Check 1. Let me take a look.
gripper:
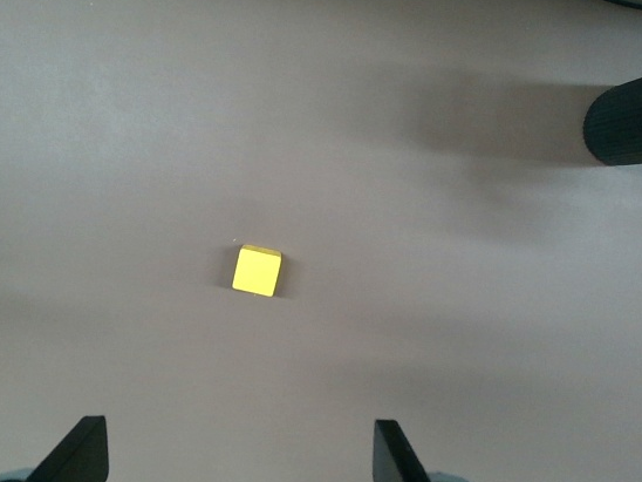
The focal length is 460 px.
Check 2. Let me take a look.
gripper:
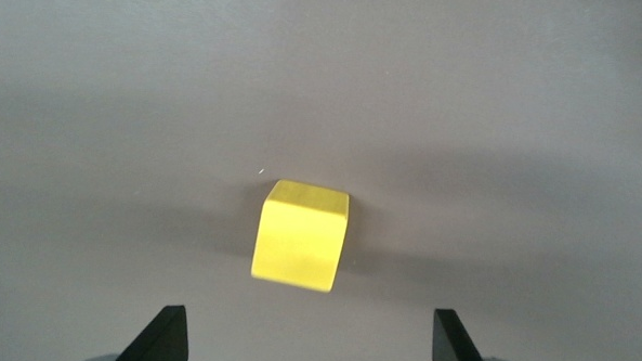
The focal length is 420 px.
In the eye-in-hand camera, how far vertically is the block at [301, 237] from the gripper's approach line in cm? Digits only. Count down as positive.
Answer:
-1.0
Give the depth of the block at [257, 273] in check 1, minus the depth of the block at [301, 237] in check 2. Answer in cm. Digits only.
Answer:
29.5
